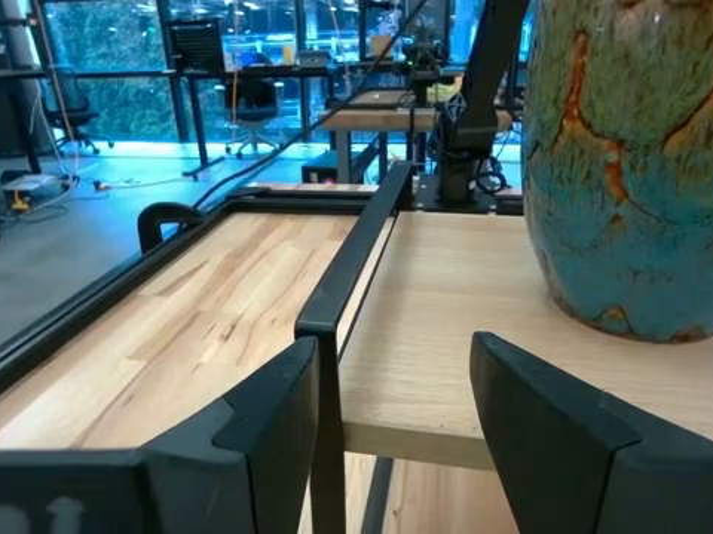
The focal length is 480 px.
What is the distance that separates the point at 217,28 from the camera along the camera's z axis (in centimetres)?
396.9

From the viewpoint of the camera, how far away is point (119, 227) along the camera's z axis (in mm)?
3572

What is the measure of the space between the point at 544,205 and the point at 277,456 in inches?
5.11

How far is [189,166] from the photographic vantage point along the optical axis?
469.4 cm

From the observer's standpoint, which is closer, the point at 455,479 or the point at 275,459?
the point at 275,459

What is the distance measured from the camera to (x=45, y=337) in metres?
0.450

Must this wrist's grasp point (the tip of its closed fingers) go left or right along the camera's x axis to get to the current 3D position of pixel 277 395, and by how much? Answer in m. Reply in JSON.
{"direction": "left", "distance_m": 0.020}

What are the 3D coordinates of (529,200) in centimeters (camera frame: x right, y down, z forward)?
(6.3, -2.4, 17.7)

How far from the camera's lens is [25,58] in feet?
13.974

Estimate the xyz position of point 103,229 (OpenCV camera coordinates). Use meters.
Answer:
(-1.897, -0.283, 3.548)

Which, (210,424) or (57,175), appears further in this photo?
(57,175)

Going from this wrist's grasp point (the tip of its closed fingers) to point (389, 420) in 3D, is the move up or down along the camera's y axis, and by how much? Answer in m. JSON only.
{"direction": "down", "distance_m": 0.024}

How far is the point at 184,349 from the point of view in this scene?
0.455m

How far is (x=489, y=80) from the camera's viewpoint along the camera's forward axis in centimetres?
63.4

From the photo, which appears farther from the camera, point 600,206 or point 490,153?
point 490,153

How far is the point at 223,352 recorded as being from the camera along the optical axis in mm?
448

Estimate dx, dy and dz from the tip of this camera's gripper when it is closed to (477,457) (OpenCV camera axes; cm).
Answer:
(2.5, 3.2, 2.2)

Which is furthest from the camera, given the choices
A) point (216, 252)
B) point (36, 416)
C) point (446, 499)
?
point (216, 252)

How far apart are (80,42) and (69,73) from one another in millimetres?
309

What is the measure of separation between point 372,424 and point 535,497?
0.065 m

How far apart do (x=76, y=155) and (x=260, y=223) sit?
509.1 cm

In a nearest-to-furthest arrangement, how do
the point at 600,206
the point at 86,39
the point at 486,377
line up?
the point at 486,377 → the point at 600,206 → the point at 86,39

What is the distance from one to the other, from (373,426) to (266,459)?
0.077 metres

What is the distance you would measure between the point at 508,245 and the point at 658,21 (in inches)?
5.92

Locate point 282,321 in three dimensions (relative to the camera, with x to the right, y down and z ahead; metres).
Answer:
(-0.077, 0.057, 0.503)

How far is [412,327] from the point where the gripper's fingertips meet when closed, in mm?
76

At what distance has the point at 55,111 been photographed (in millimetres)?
4621
